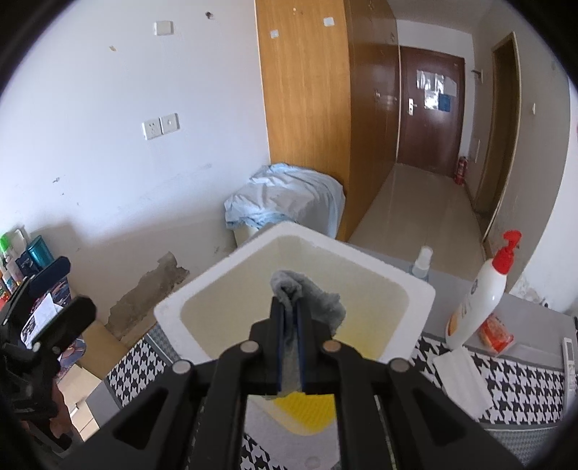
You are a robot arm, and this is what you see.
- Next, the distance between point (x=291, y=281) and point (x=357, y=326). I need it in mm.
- 145 millimetres
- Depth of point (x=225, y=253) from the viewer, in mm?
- 1416 millimetres
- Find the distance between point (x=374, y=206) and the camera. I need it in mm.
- 2063 millimetres
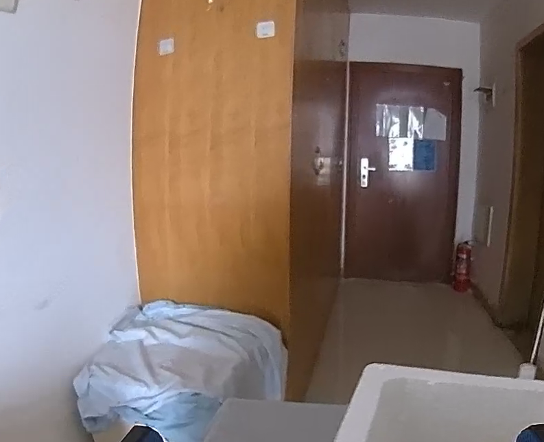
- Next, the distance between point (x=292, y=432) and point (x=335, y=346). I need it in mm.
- 2036 millimetres
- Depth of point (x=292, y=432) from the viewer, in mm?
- 468 millimetres
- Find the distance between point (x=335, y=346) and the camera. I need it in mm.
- 2412 millimetres
